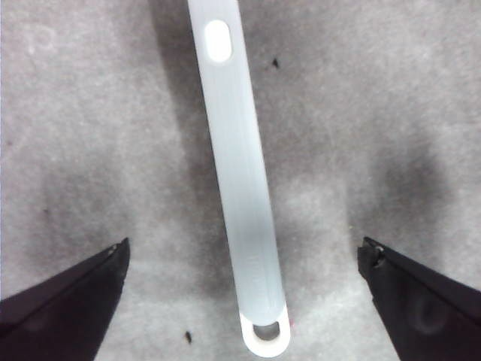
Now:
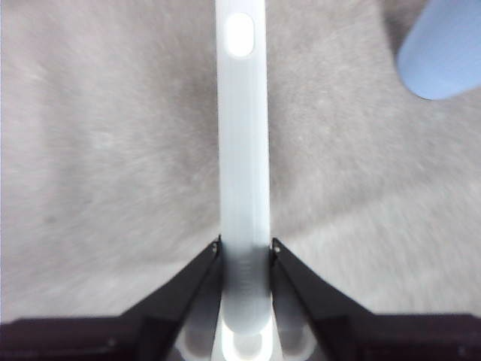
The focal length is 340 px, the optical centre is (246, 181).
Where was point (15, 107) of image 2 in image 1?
out of view
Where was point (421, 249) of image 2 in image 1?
out of view
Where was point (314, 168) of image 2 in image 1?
[399, 116]
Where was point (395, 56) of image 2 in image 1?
out of view
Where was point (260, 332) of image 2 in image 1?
moved
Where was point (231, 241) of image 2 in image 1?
moved
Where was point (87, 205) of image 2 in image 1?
[11, 148]
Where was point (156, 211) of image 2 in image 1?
[125, 168]
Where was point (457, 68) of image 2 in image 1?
out of view
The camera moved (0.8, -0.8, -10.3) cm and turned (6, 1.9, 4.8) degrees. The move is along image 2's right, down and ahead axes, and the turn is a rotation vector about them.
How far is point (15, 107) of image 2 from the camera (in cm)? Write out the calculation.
In image 1: out of view, so can't triangulate
Depth by eye ≈ 25.8 cm
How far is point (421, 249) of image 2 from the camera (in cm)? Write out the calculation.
In image 1: out of view, so can't triangulate
Depth by eye ≈ 24.9 cm
